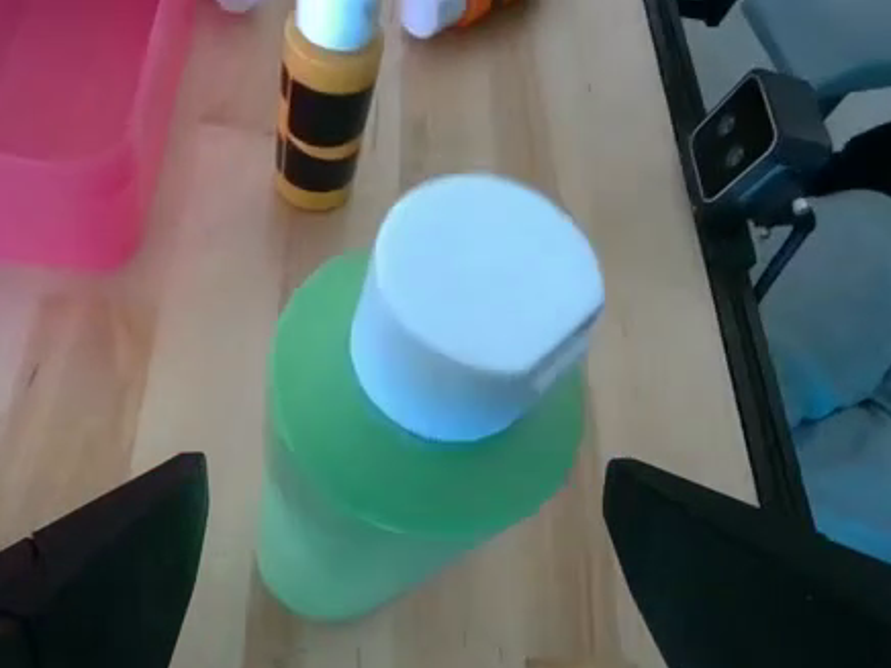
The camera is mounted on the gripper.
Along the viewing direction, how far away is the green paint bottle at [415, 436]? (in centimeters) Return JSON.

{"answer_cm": 8.8}

